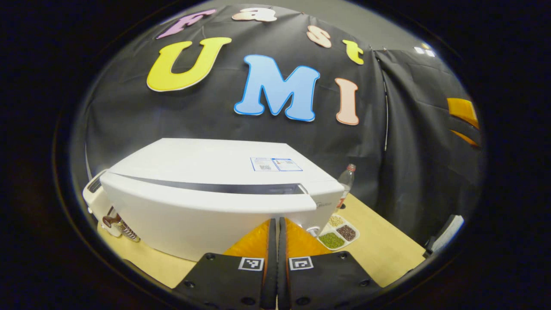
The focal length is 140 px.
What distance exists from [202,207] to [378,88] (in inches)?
43.80

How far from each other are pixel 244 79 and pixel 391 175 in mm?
1012

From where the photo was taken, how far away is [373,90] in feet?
2.084

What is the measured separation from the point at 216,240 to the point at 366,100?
0.970 metres

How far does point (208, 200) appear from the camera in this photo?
4.94 inches

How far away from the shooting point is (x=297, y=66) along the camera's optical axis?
0.486m

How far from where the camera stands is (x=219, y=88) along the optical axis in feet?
1.370

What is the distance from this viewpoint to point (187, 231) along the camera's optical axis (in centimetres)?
12.4

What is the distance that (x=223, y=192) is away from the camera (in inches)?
6.70

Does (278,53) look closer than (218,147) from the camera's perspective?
No

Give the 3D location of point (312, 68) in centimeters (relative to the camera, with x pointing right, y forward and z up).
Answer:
(17.8, 50.8, 48.0)

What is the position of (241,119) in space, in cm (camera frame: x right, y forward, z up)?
(-12.6, 48.8, 16.0)

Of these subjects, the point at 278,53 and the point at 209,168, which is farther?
the point at 278,53

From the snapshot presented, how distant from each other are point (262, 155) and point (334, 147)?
497 mm

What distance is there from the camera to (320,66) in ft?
1.694

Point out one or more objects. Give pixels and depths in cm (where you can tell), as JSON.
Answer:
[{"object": "white microwave", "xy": [206, 172], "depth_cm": 19.0}, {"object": "small plastic bottle", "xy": [346, 181], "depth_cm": 45.3}, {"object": "wooden table", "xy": [383, 254]}]

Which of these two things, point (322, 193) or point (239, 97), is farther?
point (239, 97)

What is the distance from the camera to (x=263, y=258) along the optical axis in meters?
0.065
